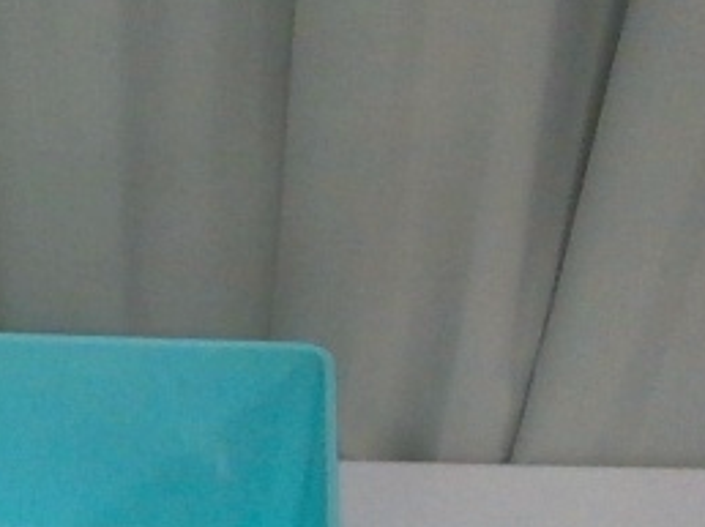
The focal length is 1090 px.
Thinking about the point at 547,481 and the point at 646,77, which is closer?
the point at 646,77

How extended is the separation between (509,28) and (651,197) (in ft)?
0.318

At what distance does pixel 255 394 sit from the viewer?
45.2 centimetres

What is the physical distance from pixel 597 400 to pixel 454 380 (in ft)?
0.233

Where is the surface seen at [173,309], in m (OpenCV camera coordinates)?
(-0.084, 0.022, 0.508)

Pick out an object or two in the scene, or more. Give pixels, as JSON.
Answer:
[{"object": "turquoise bin", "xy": [47, 400]}]

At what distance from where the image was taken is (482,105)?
1.554 feet

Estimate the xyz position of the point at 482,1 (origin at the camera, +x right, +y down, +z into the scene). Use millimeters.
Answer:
(49, -101, 453)

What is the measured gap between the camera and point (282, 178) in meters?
0.479

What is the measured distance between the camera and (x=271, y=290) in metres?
0.509

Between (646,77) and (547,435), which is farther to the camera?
(547,435)

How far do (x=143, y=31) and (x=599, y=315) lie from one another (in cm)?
24.3

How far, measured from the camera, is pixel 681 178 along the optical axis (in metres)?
0.486

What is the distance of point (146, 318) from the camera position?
0.507 metres

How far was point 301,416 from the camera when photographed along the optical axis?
456 millimetres

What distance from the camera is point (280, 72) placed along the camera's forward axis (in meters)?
0.465

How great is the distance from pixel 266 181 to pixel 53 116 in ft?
0.317
